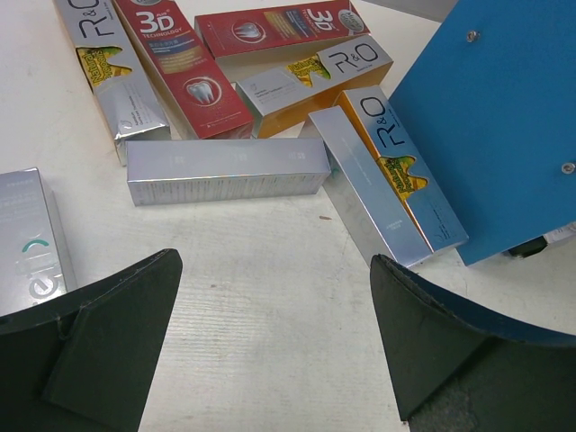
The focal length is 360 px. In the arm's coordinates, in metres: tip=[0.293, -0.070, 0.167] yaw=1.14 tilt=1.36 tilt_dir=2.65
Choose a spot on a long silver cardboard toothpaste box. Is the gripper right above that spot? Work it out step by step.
Long silver cardboard toothpaste box: pixel (199, 170)
Where the gripper would land: (234, 324)
Gap right in the image ≈ -0.042 m
Gap up in the image ≈ 0.110 m
Image right, in the arm's axes = (cos(yaw), sin(yaw)) = (cos(1.14), sin(1.14)) = (0.418, 0.909)
Image up, in the arm's axes = (-sin(yaw), cos(yaw)) = (-0.909, 0.418)
Move = gap right × image right + gap up × image up = -0.042 × (0.418, 0.909) + 0.110 × (-0.909, 0.418) = (-0.118, 0.008) m
New position = tip + move = (0.293, -0.070) + (-0.118, 0.008) = (0.175, -0.062) m
Length of the move = √((-0.118)² + 0.008²) = 0.118 m
Lined up (within 0.02 m)? 0.118 ≥ 0.02, so no
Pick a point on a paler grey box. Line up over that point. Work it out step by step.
Paler grey box: pixel (381, 227)
Where the gripper would land: (234, 324)
Gap right in the image ≈ 0.114 m
Gap up in the image ≈ 0.079 m
Image right, in the arm's axes = (cos(yaw), sin(yaw)) = (cos(1.14), sin(1.14)) = (0.418, 0.909)
Image up, in the arm's axes = (-sin(yaw), cos(yaw)) = (-0.909, 0.418)
Move = gap right × image right + gap up × image up = 0.114 × (0.418, 0.909) + 0.079 × (-0.909, 0.418) = (-0.024, 0.137) m
New position = tip + move = (0.293, -0.070) + (-0.024, 0.137) = (0.269, 0.067) m
Length of the move = √((-0.024)² + 0.137²) = 0.139 m
Lined up before moving (within 0.02 m)? 0.139 ≥ 0.02, so no
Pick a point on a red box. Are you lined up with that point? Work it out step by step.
Red box: pixel (294, 31)
Where the gripper would land: (234, 324)
Gap right in the image ≈ 0.036 m
Gap up in the image ≈ 0.300 m
Image right, in the arm's axes = (cos(yaw), sin(yaw)) = (cos(1.14), sin(1.14)) = (0.418, 0.909)
Image up, in the arm's axes = (-sin(yaw), cos(yaw)) = (-0.909, 0.418)
Move = gap right × image right + gap up × image up = 0.036 × (0.418, 0.909) + 0.300 × (-0.909, 0.418) = (-0.258, 0.158) m
New position = tip + move = (0.293, -0.070) + (-0.258, 0.158) = (0.035, 0.088) m
Length of the move = √((-0.258)² + 0.158²) = 0.303 m
Lined up (within 0.02 m)? 0.303 ≥ 0.02, so no
